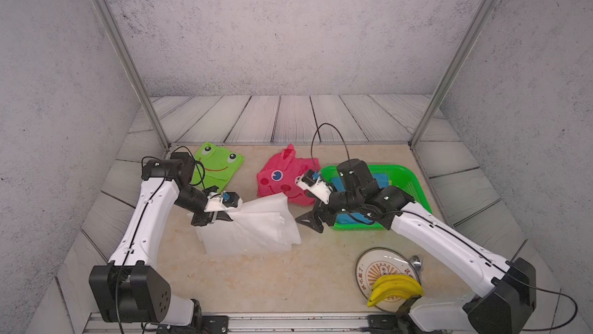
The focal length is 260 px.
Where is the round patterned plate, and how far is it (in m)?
(374, 264), 0.865 m
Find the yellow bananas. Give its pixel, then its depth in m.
(396, 283), 0.759 m
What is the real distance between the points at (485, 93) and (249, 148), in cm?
90.2
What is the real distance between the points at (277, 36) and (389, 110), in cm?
57.6
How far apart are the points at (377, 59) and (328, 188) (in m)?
0.574
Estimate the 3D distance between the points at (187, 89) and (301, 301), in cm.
87.7
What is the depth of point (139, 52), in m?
0.940
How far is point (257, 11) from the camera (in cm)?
84.0
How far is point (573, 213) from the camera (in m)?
0.598
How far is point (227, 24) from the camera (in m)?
0.875
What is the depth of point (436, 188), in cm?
110.7
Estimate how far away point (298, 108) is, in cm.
112.7
